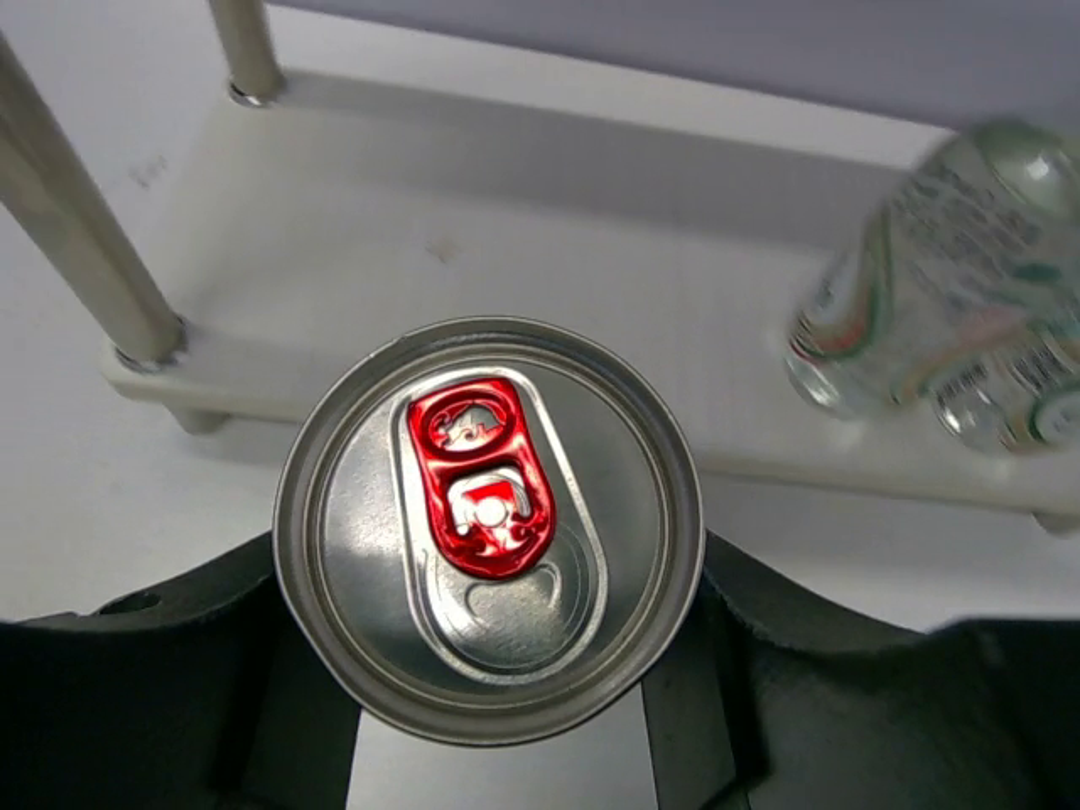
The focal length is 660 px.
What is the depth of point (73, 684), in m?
0.049
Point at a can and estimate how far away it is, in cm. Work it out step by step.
Pixel: (490, 530)
Edge pixels: (317, 653), (663, 405)
Size in pixels = sqrt((663 - 317)**2 + (653 - 405)**2) = 426 px
Physical size ~ 5.6 cm
Distance from the camera = focal length * physical size / size in pixels = 660 * 5.6 / 426 = 8.7 cm
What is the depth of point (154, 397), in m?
0.269
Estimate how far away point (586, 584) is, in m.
0.085
